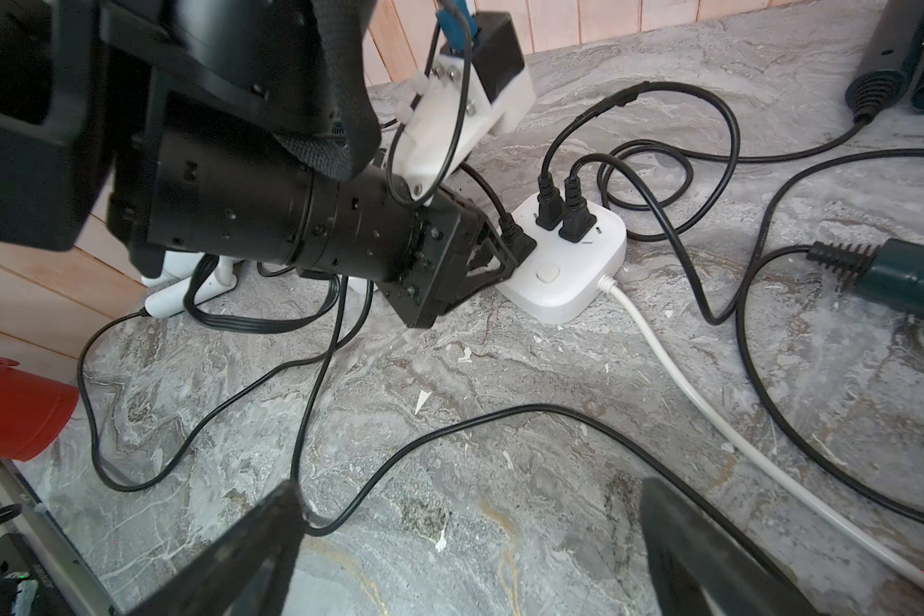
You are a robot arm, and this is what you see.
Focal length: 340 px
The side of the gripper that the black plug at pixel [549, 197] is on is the right.
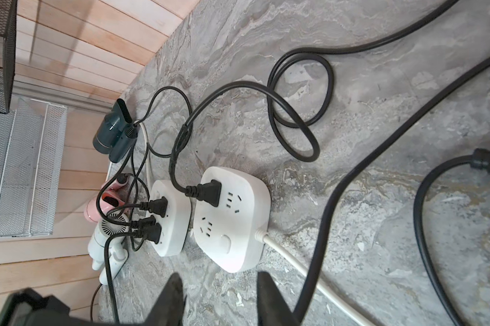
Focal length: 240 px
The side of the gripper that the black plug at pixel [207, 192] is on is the left.
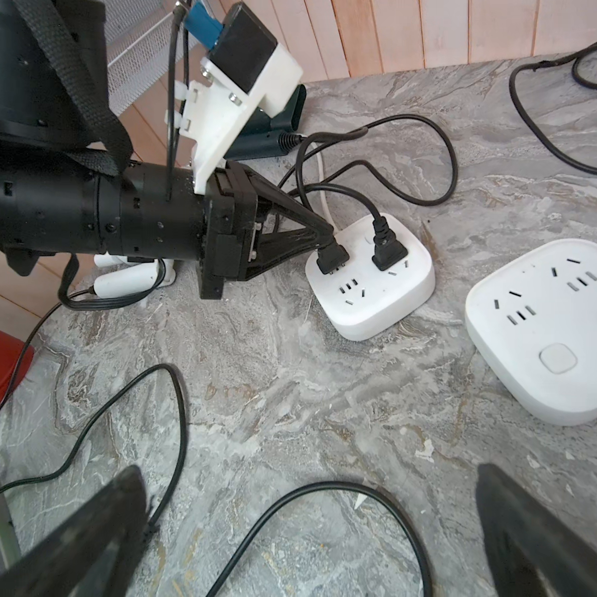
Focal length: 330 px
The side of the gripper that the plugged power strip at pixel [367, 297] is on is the right.
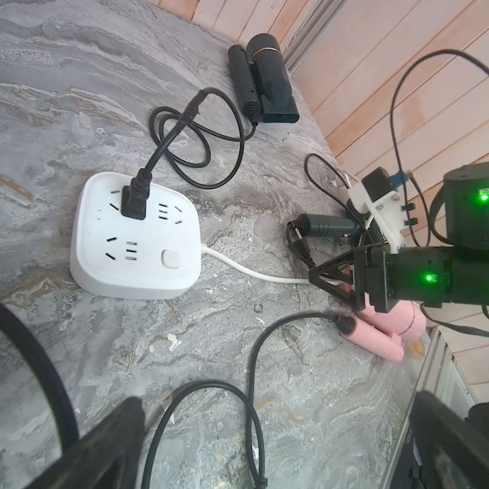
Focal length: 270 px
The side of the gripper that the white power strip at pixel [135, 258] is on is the left.
